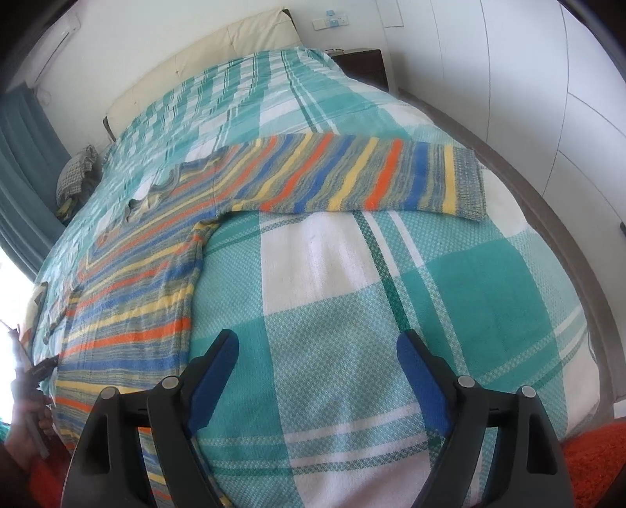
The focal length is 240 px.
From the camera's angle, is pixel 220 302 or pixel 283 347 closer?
pixel 283 347

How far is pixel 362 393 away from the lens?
0.363 ft

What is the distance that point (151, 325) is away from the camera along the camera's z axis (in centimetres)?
17.4

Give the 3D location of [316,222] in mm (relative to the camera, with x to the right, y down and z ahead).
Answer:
(0, -36, 183)

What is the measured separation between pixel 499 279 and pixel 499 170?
3.342 feet

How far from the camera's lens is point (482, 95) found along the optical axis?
63.2 cm

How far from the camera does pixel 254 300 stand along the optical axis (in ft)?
0.528

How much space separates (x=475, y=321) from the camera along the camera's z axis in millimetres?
108

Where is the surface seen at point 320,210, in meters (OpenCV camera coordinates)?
(0.003, -0.047, 0.189)

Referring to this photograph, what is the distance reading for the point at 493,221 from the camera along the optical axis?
0.452 feet

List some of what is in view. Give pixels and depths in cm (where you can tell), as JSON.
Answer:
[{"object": "bedspread", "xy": [449, 273], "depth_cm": 12.8}, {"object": "dark nightstand", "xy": [361, 65], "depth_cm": 108.3}, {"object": "cream headboard", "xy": [219, 51]}, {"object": "orange rug", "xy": [594, 460]}]

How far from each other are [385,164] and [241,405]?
219 mm

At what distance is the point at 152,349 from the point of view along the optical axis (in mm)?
159

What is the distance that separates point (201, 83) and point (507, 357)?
170.8cm

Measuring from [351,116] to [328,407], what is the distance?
316mm

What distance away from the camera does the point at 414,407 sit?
9.7 cm

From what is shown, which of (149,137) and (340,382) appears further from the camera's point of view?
(149,137)

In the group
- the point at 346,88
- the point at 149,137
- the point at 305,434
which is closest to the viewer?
the point at 305,434
